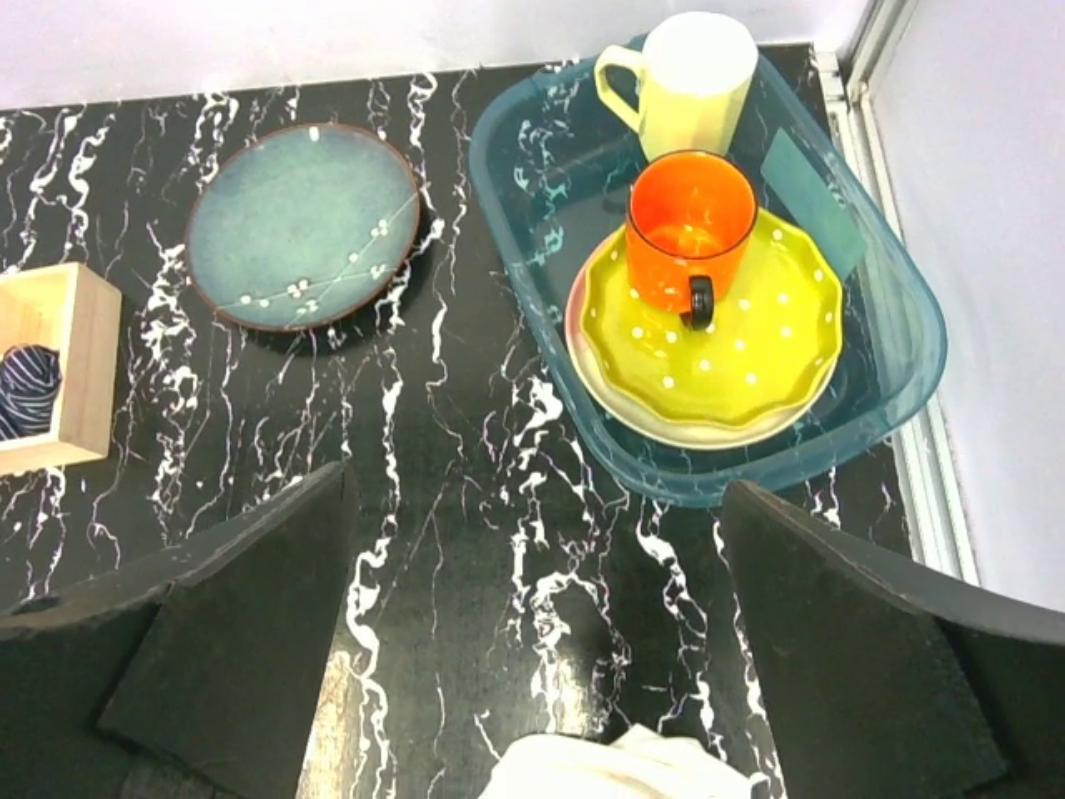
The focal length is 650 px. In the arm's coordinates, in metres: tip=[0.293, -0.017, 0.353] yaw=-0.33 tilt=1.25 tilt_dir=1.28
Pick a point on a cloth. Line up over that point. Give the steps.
Cloth: at (644, 764)
Where the gripper would land: (585, 609)
Error right in the image ≈ 0.035 m
Error up in the image ≈ -0.097 m
Image right, in the arm's axes = (cos(yaw), sin(yaw)) = (cos(-0.33), sin(-0.33)) = (0.946, -0.324)
Image up, in the arm's axes = (-sin(yaw), cos(yaw)) = (0.324, 0.946)
Move = error right × image right + error up × image up = 0.035 × (0.946, -0.324) + (-0.097) × (0.324, 0.946) = (0.002, -0.103) m
New position = tip + move = (0.293, -0.017) + (0.002, -0.103) = (0.295, -0.120) m
Distance to move = √(0.002² + (-0.103)²) = 0.103 m
Lined up to begin with (within 0.02 m)? 0.103 ≥ 0.02, so no
